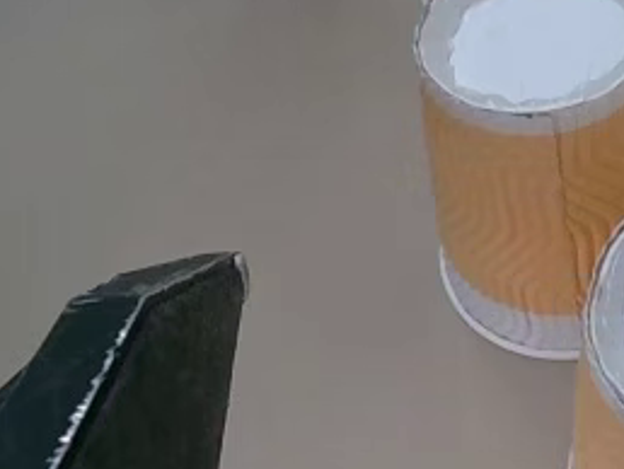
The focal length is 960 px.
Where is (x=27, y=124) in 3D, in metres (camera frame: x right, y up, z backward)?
(-0.097, 0.038, -0.349)

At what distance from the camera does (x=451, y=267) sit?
0.24m

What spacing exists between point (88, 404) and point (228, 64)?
0.28 m

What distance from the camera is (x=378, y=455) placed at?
0.24 m

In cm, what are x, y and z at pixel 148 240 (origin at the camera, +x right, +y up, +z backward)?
(-4.9, -0.2, -30.3)

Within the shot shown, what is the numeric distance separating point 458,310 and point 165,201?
10.7 centimetres

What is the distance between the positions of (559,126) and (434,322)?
88 millimetres

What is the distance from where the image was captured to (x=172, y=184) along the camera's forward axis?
1.032ft

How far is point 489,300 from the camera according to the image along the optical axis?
0.23 metres

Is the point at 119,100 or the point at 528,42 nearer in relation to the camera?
the point at 528,42

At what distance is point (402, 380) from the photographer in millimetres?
248

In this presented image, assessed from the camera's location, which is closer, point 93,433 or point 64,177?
point 93,433

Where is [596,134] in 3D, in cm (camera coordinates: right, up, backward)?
(5.6, 2.0, -18.4)

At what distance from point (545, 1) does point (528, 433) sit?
104 millimetres

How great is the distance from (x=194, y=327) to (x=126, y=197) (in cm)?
23.6

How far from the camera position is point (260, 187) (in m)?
0.30

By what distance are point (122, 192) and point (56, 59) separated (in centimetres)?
7.7

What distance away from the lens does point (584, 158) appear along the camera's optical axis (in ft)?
0.61

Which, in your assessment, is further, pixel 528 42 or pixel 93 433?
pixel 528 42

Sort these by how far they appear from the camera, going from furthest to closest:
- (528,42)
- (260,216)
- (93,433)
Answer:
(260,216) > (528,42) > (93,433)

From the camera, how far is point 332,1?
0.35 metres

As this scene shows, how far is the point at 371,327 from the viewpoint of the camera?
0.853ft

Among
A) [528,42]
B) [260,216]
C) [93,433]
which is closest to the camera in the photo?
[93,433]
